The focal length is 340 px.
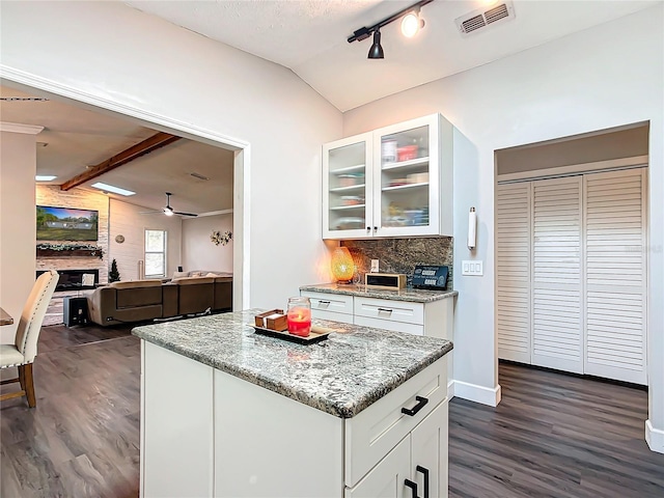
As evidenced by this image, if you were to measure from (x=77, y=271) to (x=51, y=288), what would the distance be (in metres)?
6.96

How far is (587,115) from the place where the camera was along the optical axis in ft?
7.72

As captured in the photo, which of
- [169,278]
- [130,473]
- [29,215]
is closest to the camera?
[130,473]

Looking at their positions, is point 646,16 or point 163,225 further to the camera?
point 163,225

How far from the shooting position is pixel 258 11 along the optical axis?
7.27ft

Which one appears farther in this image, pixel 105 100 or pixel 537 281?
pixel 537 281

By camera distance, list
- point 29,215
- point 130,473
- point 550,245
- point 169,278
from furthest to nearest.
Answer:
point 169,278, point 29,215, point 550,245, point 130,473

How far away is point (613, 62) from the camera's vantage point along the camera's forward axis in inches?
88.9

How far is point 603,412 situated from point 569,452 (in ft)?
2.63

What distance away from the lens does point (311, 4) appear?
7.13ft

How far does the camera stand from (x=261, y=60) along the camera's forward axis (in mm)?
2848

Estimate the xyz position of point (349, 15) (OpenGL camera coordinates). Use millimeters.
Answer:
(115, 1567, -2307)

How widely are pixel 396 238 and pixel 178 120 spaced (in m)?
2.00

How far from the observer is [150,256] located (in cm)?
1016

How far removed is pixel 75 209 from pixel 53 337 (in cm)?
474

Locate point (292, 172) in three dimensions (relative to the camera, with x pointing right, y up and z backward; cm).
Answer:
(-36, 69, -312)

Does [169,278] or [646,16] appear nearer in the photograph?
[646,16]

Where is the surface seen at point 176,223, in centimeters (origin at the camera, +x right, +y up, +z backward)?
(-482, 79, -1071)

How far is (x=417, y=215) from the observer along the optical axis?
9.48 feet

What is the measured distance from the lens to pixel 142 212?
977 cm

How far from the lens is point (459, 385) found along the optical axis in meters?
2.91

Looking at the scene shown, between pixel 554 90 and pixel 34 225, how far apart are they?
5481 millimetres

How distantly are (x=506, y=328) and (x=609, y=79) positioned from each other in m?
2.47
